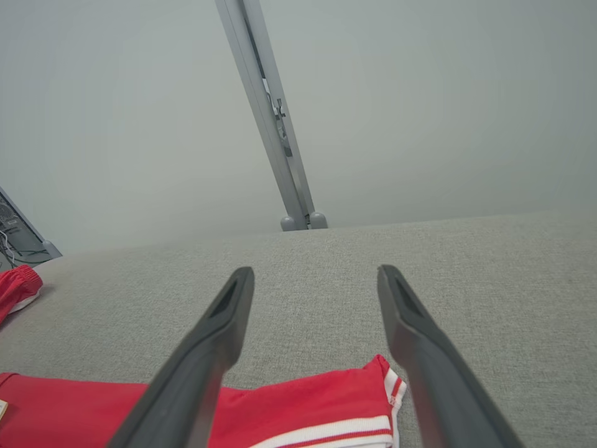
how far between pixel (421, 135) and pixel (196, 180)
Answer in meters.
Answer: 0.520 m
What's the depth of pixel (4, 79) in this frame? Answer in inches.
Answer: 30.2 in
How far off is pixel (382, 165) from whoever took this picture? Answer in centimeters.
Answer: 62.3 cm
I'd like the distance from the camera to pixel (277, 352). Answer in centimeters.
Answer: 25.4 cm
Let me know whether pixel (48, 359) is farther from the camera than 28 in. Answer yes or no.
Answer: no
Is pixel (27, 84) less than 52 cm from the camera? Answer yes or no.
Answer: no
